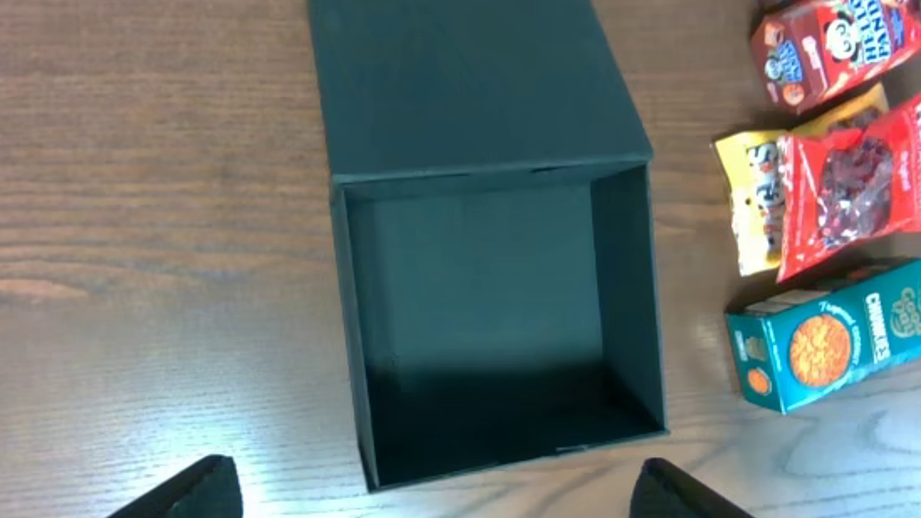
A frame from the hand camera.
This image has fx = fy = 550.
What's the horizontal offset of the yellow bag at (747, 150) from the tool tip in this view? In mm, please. right by 248 mm
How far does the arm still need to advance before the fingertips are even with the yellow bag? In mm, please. 363 mm
